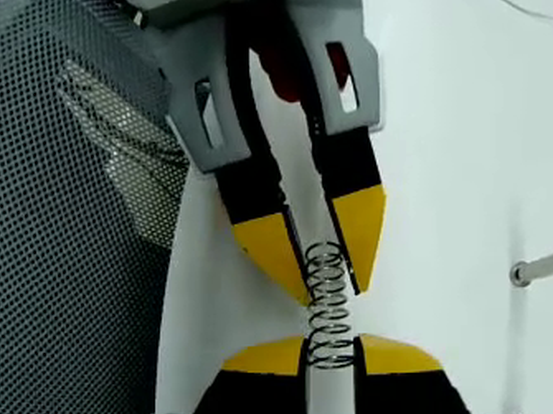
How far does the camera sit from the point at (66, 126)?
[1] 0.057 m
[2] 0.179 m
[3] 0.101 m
2
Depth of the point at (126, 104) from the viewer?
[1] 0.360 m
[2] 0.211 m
2
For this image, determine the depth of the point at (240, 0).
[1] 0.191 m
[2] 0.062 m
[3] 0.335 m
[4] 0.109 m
4
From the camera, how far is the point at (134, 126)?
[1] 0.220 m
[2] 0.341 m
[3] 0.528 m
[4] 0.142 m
1
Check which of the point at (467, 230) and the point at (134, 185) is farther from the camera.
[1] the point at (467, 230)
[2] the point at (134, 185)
2
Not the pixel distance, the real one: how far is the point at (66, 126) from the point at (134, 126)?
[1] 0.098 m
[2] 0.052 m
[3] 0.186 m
2
